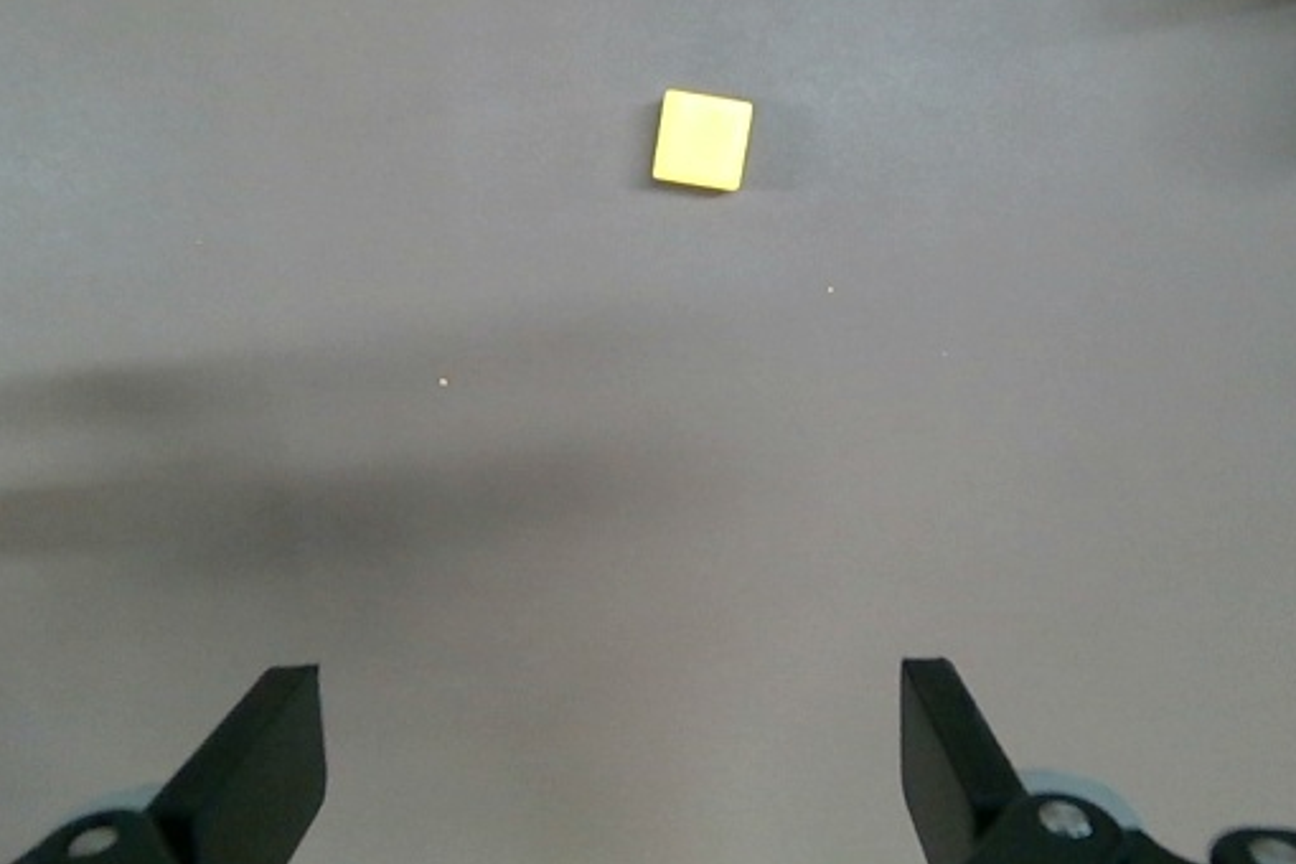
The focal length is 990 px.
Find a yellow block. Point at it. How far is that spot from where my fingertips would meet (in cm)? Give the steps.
Where the fingertips would meet: pixel (612, 679), depth ≈ 16.4 cm
Yellow block: pixel (702, 146), depth ≈ 54.0 cm
Ahead = object depth − fingertip depth = 54.0 − 16.4 = 37.6 cm
Right of the fingertips ≈ 2.5 cm
Down from the fingertips ≈ -15.6 cm
Total distance = √(ahead² + right² + down²) = √(37.6² + 2.5² + (-15.6)²) = 40.8 cm
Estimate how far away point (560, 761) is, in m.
0.650
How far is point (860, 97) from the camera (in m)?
0.586
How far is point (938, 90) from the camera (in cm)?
58.5
